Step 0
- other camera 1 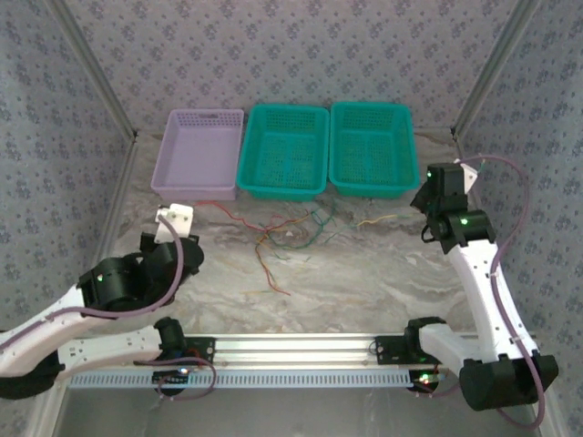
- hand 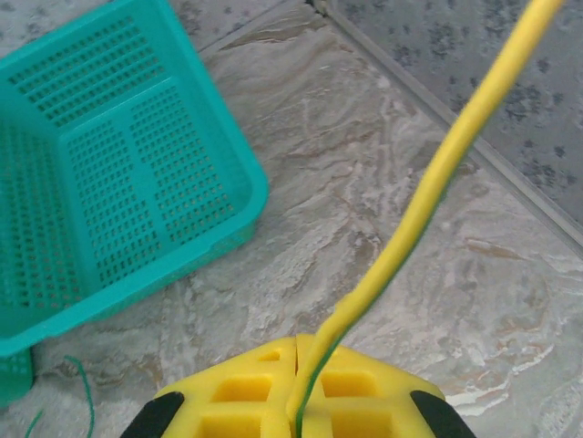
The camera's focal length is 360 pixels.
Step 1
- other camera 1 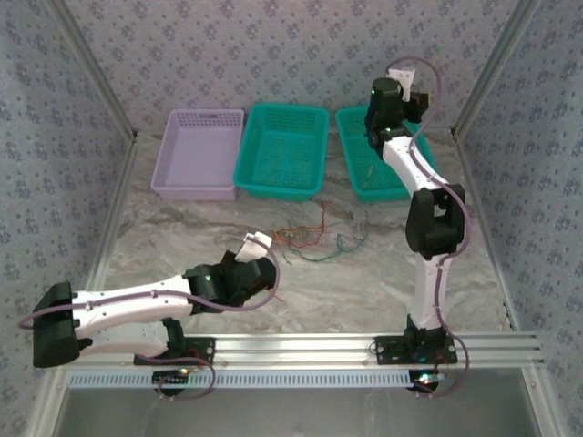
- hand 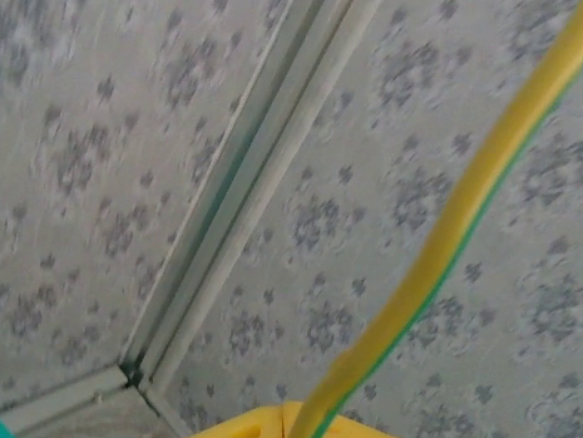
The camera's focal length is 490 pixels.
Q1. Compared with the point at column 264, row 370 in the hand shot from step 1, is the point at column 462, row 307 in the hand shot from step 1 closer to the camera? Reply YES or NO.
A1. YES.

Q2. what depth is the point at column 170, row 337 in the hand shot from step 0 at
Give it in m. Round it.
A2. About 0.36 meters from the camera.

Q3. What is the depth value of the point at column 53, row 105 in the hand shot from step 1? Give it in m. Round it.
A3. Estimated at 0.26 meters.

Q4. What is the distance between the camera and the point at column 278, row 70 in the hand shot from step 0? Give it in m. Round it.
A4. Its depth is about 0.47 meters.

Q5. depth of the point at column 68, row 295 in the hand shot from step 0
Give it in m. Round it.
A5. 0.36 meters, roughly.

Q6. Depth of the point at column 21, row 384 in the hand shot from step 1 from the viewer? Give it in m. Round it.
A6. Somewhere near 0.39 meters.

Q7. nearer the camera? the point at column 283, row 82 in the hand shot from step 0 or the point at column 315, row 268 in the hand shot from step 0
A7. Should be the point at column 315, row 268 in the hand shot from step 0.

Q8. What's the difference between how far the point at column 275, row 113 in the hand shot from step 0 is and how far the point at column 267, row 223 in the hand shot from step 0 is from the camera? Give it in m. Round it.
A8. Estimated 0.06 meters.

